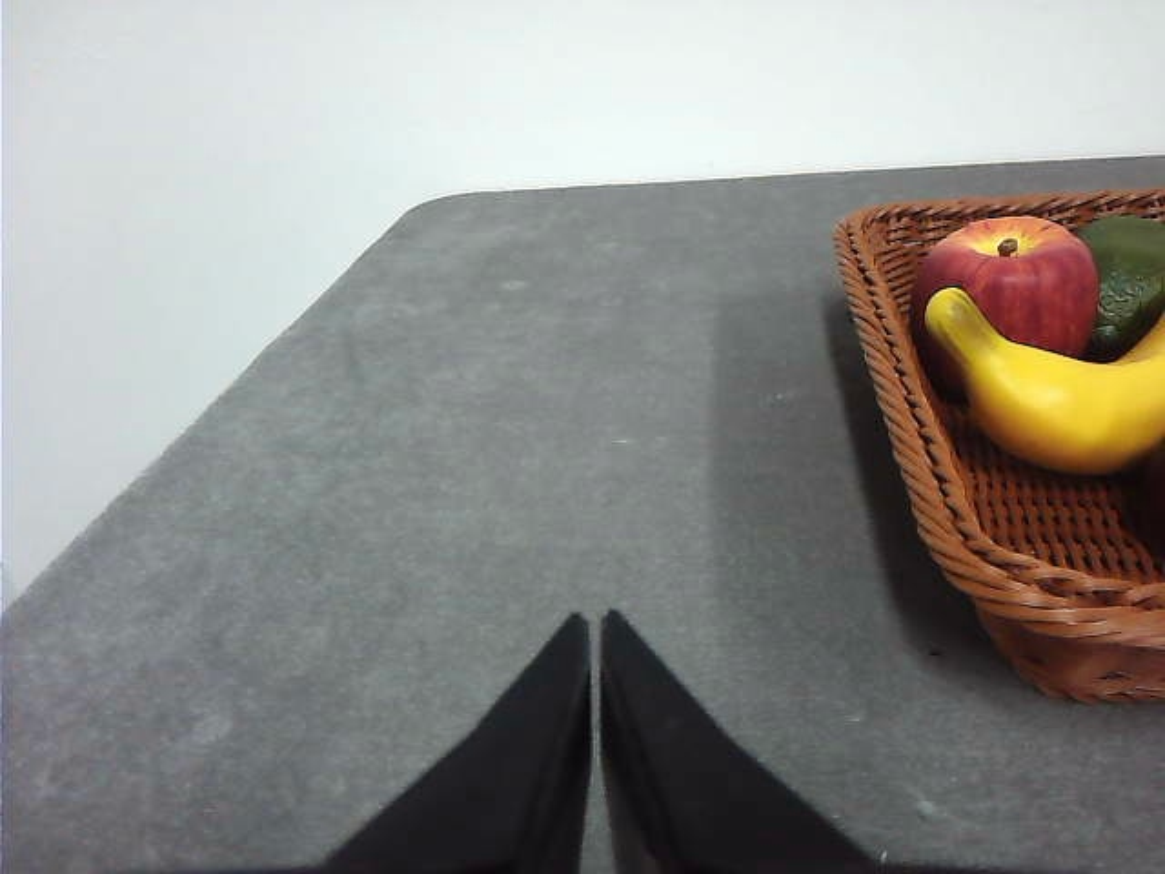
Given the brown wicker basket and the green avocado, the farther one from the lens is the green avocado.
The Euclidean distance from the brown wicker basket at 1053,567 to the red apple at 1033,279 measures 15.3 centimeters.
